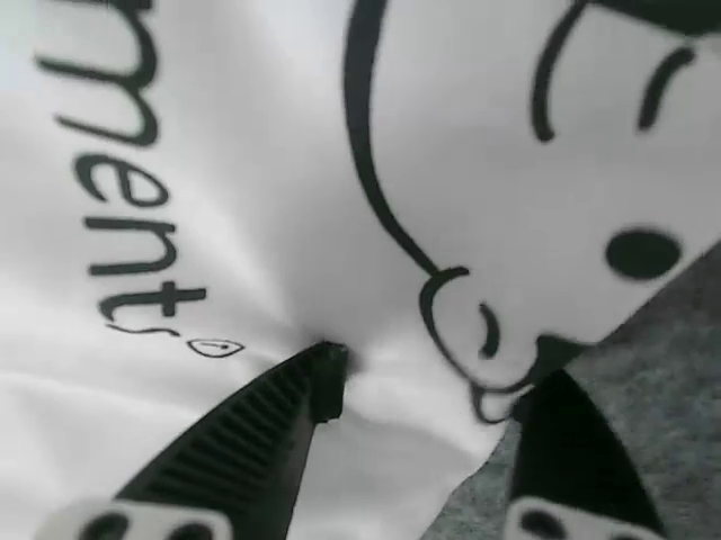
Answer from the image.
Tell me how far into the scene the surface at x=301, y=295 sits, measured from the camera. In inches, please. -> 5.0 inches
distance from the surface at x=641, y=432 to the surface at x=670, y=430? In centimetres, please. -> 0.7 centimetres
